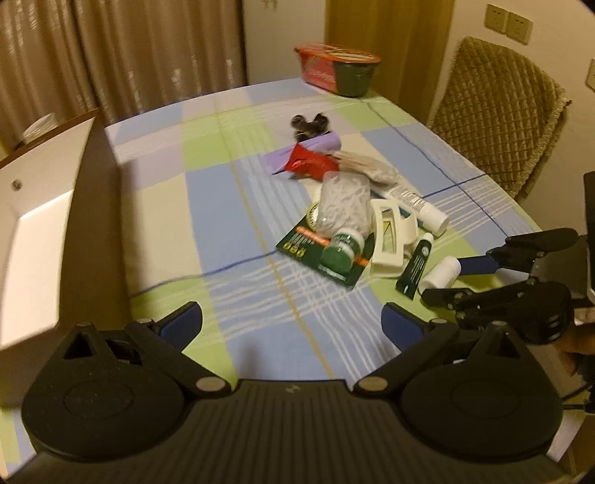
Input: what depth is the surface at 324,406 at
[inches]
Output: Its depth is about 2.1 in.
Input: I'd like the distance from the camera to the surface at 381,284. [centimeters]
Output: Approximately 26.1 cm.
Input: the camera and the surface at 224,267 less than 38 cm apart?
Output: yes
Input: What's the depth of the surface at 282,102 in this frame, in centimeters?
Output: I'd say 50.9 cm.
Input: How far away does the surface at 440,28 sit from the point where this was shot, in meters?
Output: Estimated at 0.640 m.
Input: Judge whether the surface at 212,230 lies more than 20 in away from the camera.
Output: no
